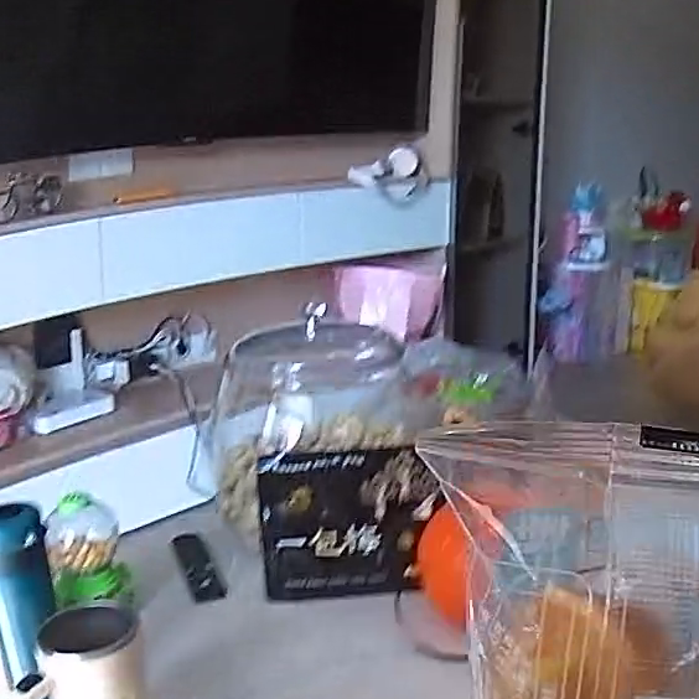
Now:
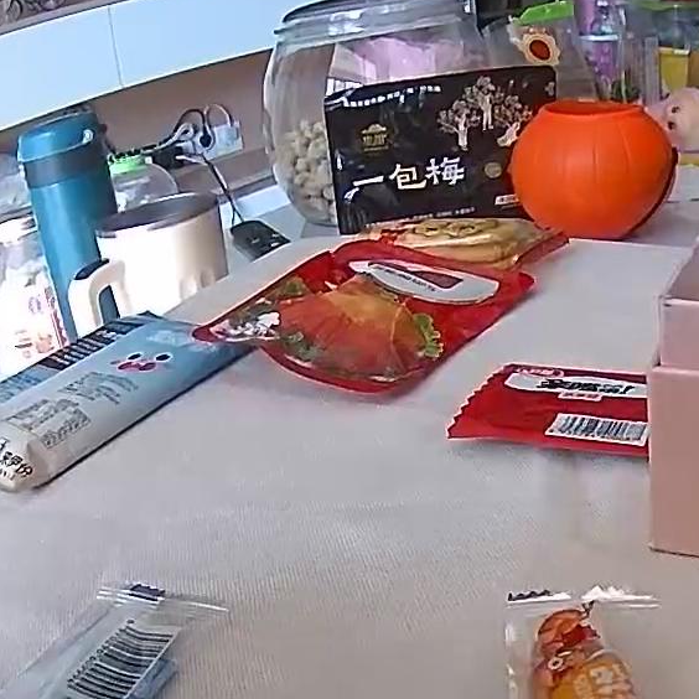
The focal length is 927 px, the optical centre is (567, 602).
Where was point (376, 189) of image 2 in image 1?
[297, 551]
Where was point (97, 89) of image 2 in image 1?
[80, 303]
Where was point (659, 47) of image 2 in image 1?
[634, 279]
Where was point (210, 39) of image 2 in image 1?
[193, 260]
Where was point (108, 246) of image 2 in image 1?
[46, 661]
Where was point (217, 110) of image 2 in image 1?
[195, 320]
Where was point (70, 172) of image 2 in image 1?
[15, 570]
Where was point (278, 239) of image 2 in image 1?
[211, 572]
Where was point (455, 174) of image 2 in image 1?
[371, 542]
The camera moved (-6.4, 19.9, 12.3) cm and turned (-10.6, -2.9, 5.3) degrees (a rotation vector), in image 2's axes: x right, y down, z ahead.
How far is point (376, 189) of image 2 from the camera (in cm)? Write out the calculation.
In image 1: (297, 551)
Lens distortion: too large to triangulate
Depth ≈ 83.6 cm
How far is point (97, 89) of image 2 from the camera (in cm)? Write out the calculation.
In image 1: (80, 303)
Lens distortion: too large to triangulate
Depth ≈ 153.5 cm
